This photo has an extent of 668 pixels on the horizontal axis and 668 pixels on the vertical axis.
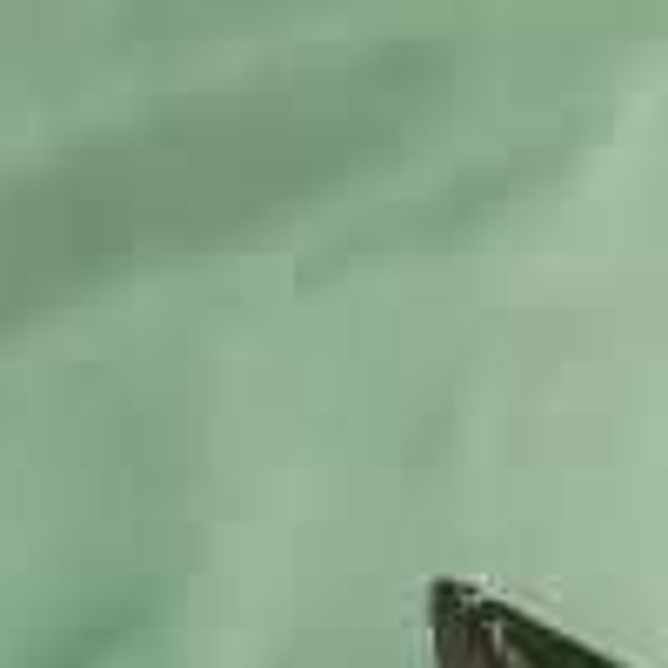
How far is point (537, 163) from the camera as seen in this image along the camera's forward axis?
27.2 cm

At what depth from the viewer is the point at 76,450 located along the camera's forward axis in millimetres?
251

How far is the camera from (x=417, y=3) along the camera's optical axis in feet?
0.794

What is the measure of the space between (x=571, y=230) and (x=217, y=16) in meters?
0.086

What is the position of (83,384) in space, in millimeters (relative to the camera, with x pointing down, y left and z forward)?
(8, 38, 245)

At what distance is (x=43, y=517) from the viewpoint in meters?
0.255

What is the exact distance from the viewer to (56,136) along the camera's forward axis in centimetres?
22.1

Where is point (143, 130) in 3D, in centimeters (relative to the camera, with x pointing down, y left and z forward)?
(-2.9, 2.7, 22.8)

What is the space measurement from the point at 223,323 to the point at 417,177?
39 mm

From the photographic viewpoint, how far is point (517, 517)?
0.319m

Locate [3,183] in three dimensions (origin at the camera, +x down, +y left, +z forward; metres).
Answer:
(-0.021, 0.046, 0.220)

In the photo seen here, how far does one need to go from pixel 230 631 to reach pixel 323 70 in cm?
10.9

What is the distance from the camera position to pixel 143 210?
0.770ft

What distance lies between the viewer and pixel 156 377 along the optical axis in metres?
0.252

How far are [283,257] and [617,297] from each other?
0.248 feet

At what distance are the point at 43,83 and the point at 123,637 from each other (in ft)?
0.355

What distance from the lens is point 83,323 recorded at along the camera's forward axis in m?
0.239

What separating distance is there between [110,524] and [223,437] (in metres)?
0.024
